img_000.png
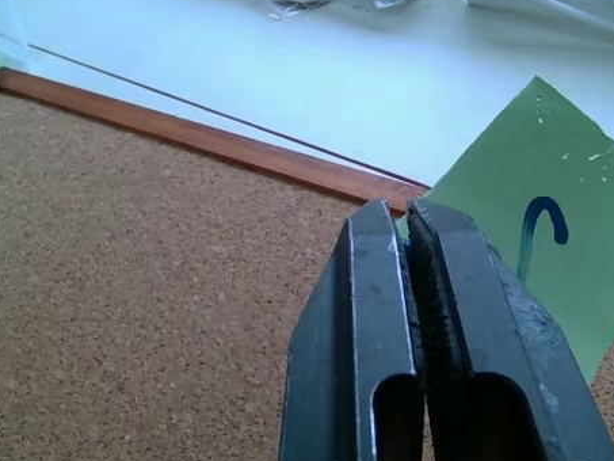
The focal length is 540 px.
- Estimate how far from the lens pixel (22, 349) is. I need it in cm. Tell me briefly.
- 18.0 centimeters from the camera.
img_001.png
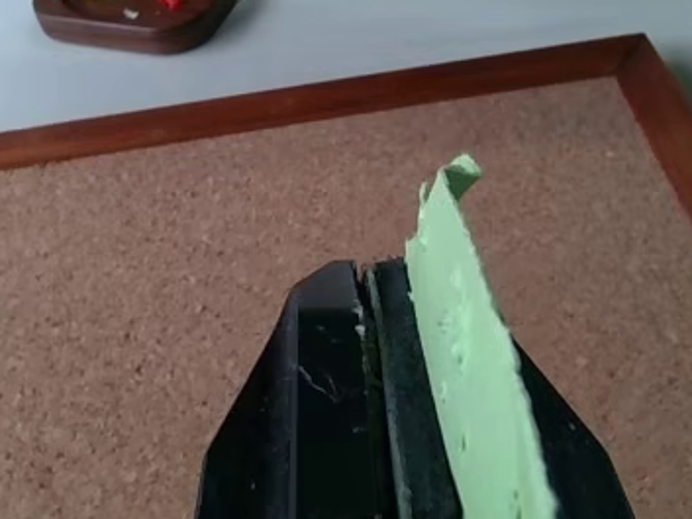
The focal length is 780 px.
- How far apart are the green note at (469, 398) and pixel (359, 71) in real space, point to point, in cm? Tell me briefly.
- Around 24.3 centimeters, point to point.
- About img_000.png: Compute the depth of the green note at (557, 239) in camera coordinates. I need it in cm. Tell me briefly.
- 11.6 centimeters or so.
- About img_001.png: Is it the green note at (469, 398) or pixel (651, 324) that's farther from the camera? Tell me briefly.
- That would be pixel (651, 324).
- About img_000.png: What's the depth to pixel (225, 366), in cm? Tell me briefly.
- That's 17.2 centimeters.
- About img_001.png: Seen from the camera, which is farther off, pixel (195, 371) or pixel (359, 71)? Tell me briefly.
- Looks like pixel (359, 71).
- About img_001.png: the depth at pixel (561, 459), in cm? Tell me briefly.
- It's roughly 6.3 centimeters from the lens.
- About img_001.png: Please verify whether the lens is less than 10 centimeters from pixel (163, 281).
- No.
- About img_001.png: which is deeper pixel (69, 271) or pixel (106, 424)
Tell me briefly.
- I'd go with pixel (69, 271).
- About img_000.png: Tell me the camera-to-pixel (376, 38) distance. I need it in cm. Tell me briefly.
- Looks like 35.1 centimeters.
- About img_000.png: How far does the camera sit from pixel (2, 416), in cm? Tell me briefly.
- Close to 16.4 centimeters.
